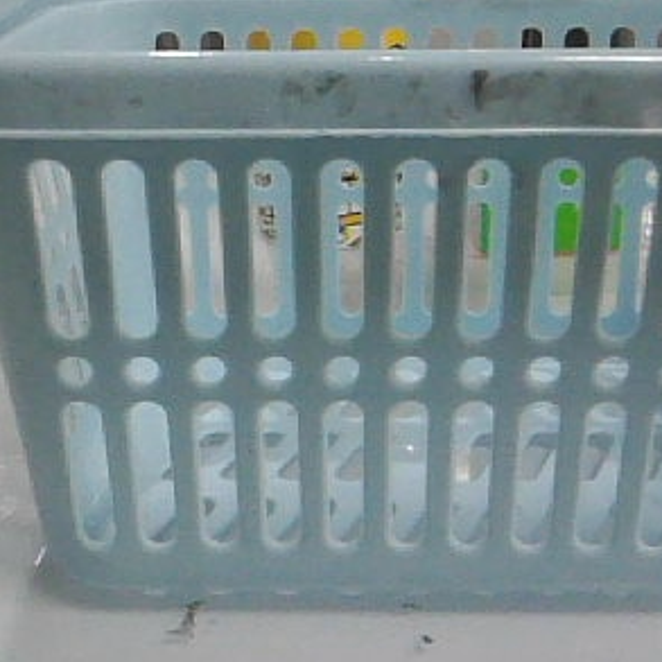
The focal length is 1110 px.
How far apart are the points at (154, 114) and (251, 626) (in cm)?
17.3
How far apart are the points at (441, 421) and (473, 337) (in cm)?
2.9
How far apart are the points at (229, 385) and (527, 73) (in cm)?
12.3
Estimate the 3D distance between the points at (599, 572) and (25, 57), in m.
0.224
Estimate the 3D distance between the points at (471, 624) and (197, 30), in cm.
26.6
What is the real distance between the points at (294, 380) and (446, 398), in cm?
4.4
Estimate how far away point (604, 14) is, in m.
0.460
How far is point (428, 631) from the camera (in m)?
0.350
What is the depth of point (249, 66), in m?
0.257
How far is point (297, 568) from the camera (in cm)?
34.8
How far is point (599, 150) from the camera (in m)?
0.282
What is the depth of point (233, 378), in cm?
31.7
